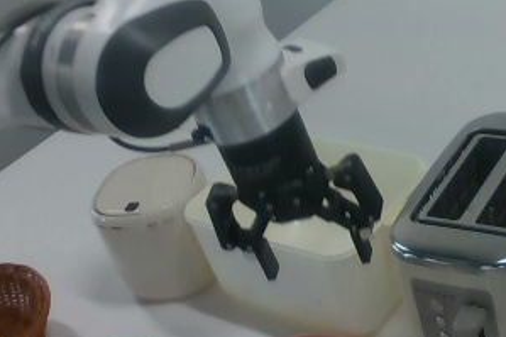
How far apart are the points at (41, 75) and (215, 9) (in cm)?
13.4
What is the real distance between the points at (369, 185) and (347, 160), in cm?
3.2
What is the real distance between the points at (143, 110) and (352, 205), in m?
0.26
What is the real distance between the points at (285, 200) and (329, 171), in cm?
4.7
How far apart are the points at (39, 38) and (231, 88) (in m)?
0.14
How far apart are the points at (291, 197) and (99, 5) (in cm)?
24.1
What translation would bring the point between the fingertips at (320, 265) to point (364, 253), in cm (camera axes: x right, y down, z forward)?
4.0, -1.4, -3.0
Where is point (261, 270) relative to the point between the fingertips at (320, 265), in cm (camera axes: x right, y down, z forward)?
-5.4, 0.5, 0.3
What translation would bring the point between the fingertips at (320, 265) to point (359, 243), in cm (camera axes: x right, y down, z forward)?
3.5, -2.3, -3.6
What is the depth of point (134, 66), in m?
0.70
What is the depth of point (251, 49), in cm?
78.8
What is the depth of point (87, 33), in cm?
71.2
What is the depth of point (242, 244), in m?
0.93
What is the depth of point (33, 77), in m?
0.74
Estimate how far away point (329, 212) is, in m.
0.88
